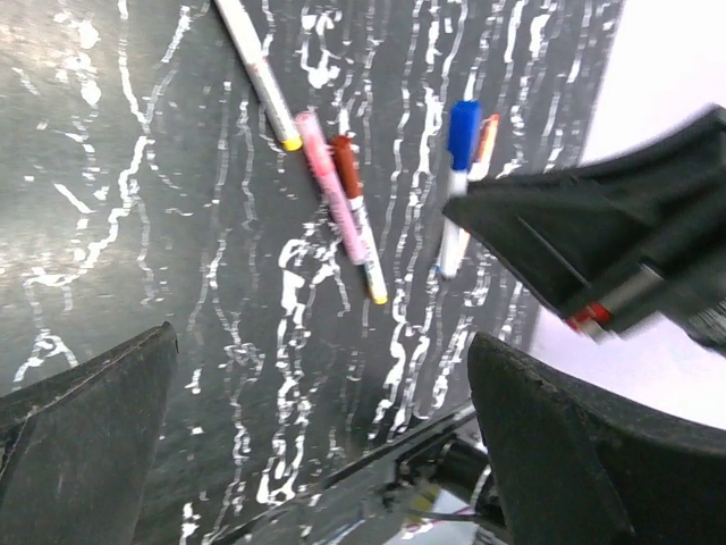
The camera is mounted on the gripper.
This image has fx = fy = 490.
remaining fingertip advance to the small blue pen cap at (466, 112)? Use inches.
4.8 inches
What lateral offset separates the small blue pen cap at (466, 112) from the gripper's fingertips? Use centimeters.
Right: 6.6 centimeters
